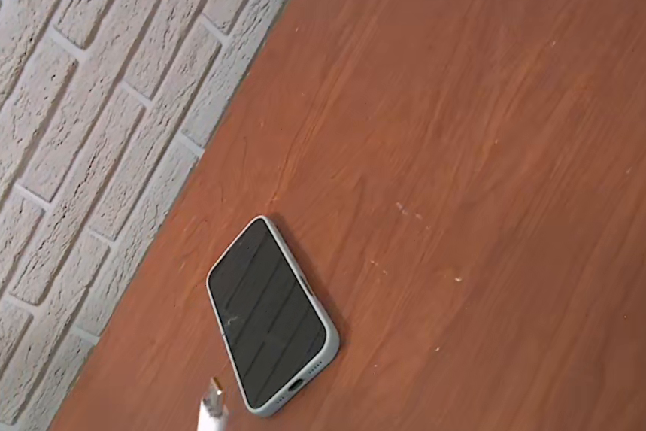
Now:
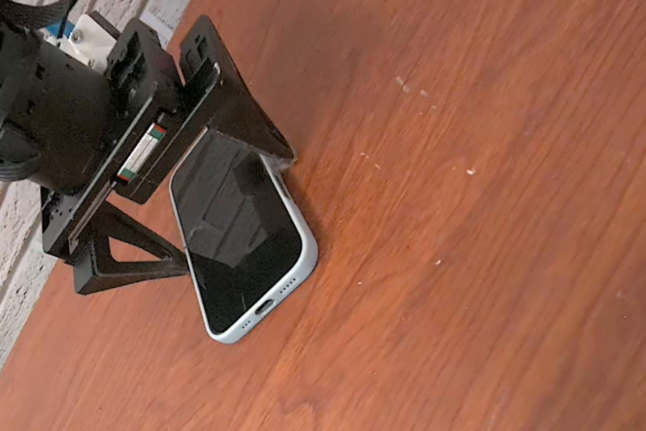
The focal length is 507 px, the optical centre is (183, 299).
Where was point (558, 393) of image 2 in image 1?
out of view
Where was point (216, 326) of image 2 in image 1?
[253, 402]
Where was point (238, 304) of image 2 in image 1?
[272, 382]
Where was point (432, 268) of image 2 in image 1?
[432, 353]
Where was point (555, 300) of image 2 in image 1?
[526, 378]
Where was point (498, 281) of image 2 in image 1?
[484, 364]
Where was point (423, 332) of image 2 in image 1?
[428, 405]
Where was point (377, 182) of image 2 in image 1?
[385, 284]
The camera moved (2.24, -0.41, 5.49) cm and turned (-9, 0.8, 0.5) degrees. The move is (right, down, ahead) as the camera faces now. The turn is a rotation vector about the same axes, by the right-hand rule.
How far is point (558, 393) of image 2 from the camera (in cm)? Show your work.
Same point in image 1: out of view, so can't triangulate
Estimated depth ≈ 15.1 cm
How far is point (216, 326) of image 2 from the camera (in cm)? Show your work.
Same point in image 1: (253, 402)
Lens distortion: small, but non-square pixels can throw off triangulation
Estimated depth ≈ 27.4 cm
